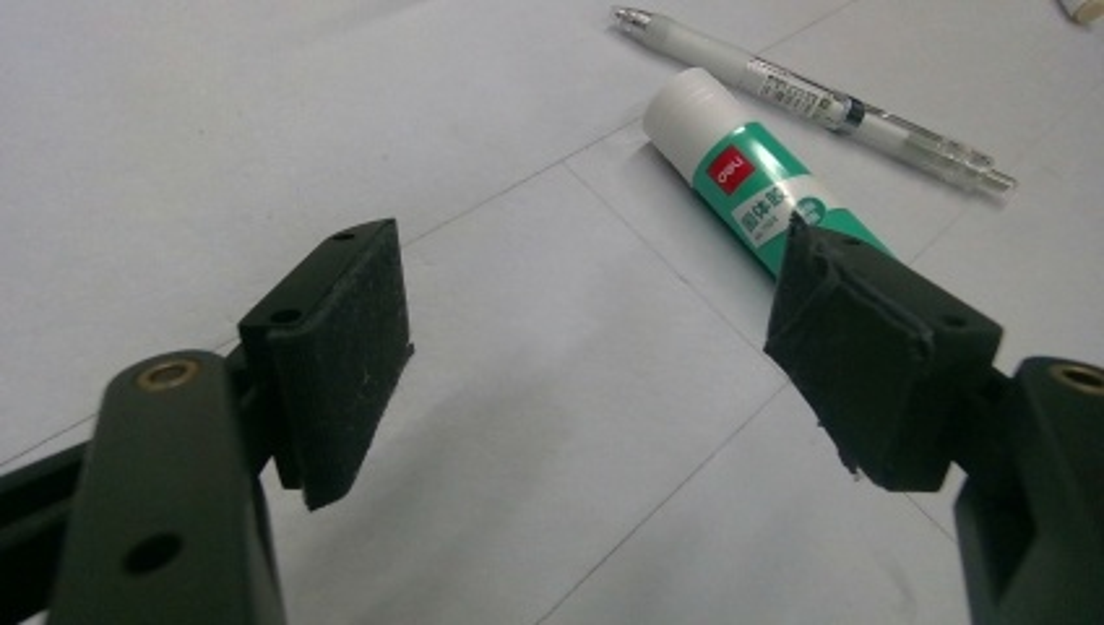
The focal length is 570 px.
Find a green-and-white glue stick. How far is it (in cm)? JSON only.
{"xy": [756, 186], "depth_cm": 14.9}
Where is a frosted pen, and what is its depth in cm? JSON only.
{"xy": [834, 110], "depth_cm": 19.1}
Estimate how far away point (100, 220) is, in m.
0.144
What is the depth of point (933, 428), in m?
0.076
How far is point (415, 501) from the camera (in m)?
0.120
